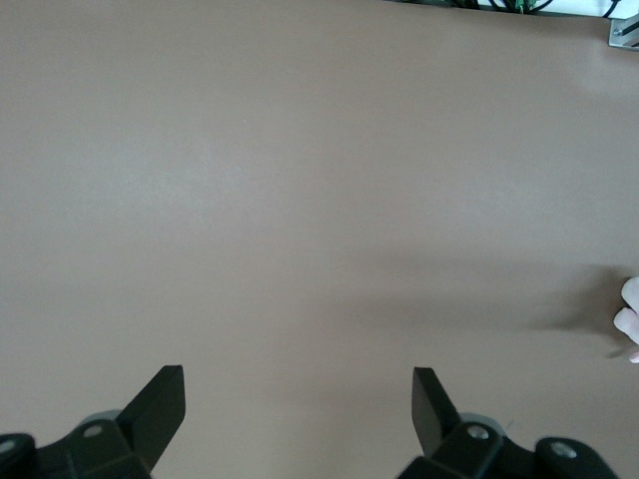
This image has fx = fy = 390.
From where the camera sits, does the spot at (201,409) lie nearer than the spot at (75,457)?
Nope.

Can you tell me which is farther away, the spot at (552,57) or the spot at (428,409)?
The spot at (552,57).

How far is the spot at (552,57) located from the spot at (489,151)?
18.2 centimeters.

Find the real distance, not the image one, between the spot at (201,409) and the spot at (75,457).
60.6 centimeters.

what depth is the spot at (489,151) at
62.9 centimeters.

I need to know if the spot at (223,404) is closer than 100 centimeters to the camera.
Yep.

